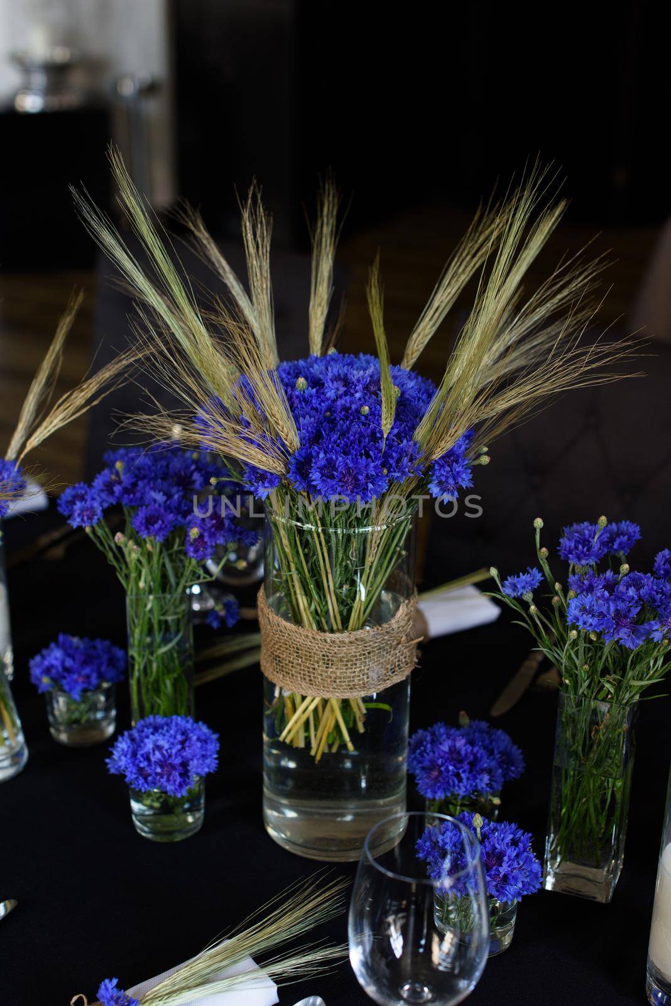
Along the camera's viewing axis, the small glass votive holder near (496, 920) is 110 cm out.
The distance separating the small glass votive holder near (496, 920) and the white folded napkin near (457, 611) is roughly 45 cm.
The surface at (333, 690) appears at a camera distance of 115 cm.
